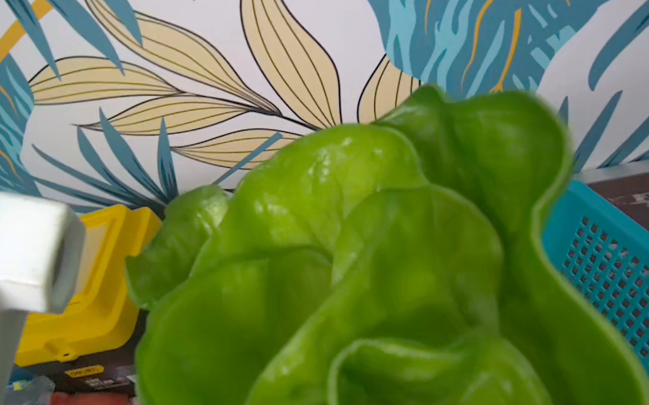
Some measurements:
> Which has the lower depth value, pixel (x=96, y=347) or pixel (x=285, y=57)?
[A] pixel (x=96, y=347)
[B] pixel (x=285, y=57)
A
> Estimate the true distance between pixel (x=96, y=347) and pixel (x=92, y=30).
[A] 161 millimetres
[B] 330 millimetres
B
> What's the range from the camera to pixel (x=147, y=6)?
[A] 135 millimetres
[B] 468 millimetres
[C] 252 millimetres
B
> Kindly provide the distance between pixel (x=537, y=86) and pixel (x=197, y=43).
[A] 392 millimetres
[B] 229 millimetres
A
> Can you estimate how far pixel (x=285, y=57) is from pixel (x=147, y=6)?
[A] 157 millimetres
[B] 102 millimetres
A
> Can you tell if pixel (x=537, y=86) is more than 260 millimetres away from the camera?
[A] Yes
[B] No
A
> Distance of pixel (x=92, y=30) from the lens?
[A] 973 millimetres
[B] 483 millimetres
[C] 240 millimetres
B
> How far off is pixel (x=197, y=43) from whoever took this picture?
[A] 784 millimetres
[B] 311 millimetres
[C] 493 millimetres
C
